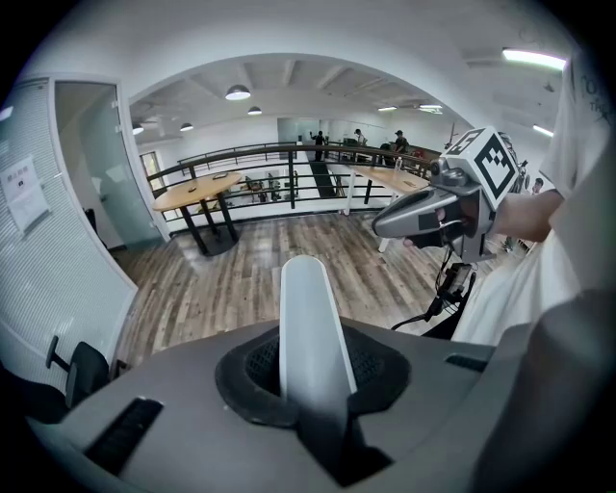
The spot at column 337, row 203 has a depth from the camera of 90 inches.
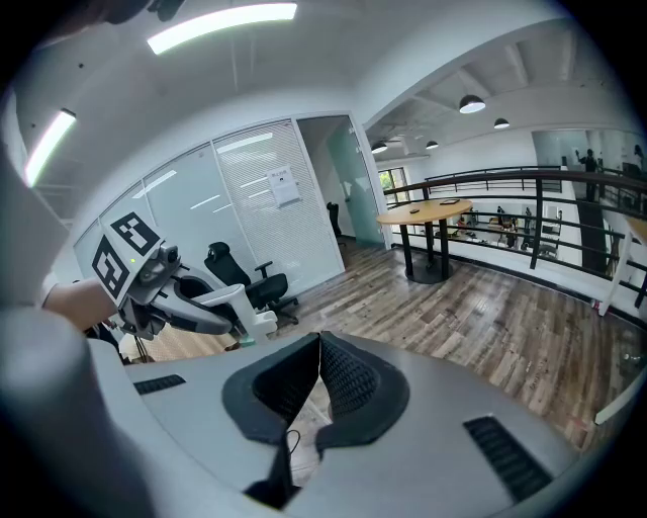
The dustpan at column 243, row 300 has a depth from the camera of 7 inches.
